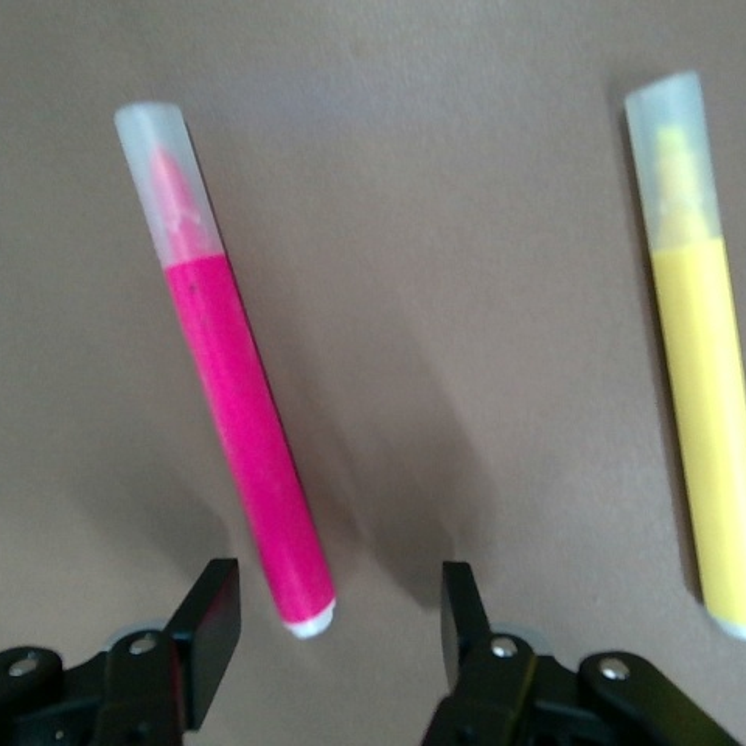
**Question:** What does the magenta pen measure across?
**Answer:** 0.014m

**Question:** What's your best estimate of how long the magenta pen is?
**Answer:** 0.134m

**Question:** Compute the depth of the magenta pen in camera coordinates.
**Answer:** 0.139m

